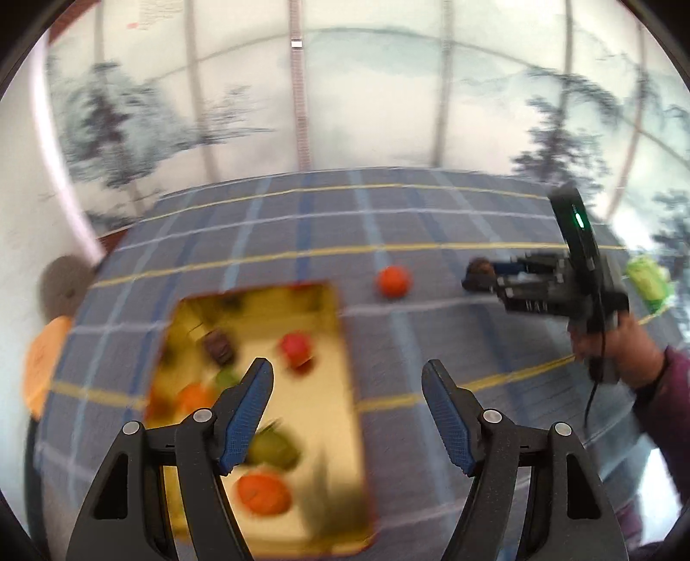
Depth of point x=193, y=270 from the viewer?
350 mm
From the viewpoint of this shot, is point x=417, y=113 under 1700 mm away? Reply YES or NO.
YES
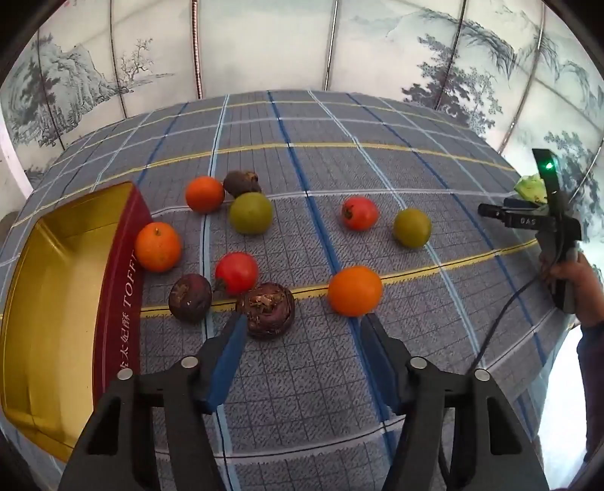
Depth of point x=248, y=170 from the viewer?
202 mm
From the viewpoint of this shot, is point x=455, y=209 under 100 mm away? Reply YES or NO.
NO
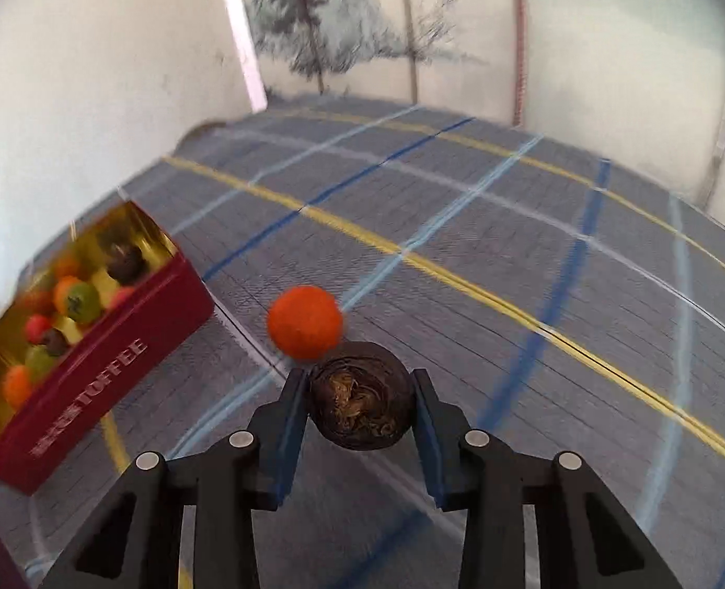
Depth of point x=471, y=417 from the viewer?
132 mm
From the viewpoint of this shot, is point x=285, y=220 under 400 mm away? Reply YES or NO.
YES
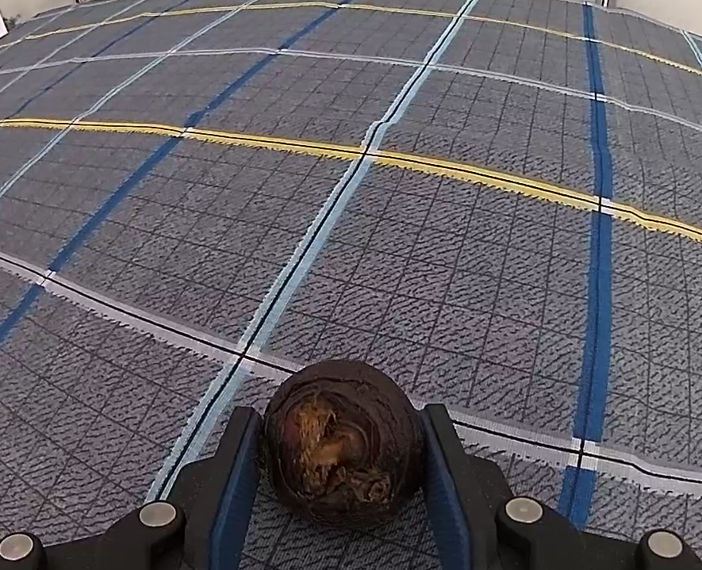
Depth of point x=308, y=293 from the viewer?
162 mm
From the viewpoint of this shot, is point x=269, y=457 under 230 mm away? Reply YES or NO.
YES
